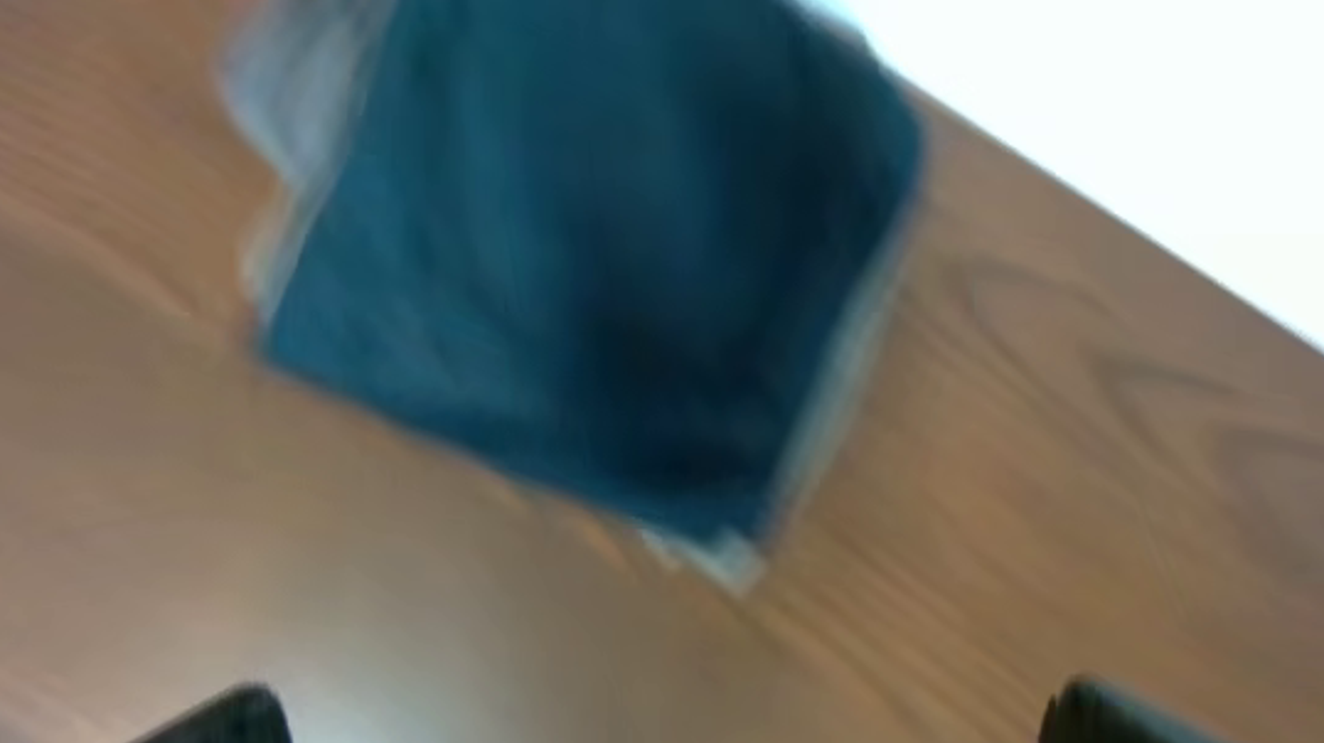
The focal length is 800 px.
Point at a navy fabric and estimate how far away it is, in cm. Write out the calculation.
Position in the image: (626, 183)
Edges: (358, 120), (837, 314)
Size in the image = sqrt((837 - 358)^2 + (314 - 120)^2) = 517 px
True size: about 22.3 cm
Distance = focal length * true size / size in the image = 800 * 22.3 / 517 = 34.5 cm
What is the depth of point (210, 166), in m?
0.402
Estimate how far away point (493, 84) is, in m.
0.350
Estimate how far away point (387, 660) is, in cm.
37.7
